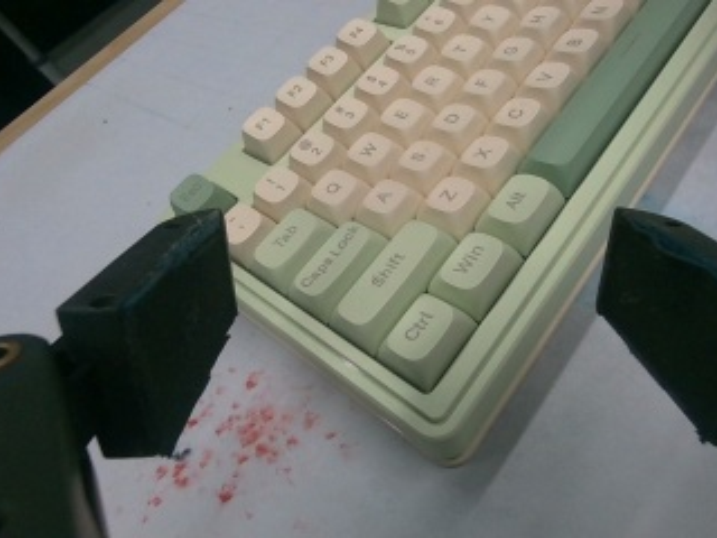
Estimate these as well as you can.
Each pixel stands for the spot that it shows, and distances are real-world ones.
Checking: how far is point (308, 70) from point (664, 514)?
188 millimeters.
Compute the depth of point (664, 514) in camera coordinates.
107 millimeters.
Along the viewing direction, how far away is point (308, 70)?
198 millimeters.
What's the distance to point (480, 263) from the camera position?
129 millimeters.
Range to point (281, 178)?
171 millimeters.
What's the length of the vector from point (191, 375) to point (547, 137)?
121 millimeters.
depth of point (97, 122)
334 millimeters.
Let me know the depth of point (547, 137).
146 millimeters.
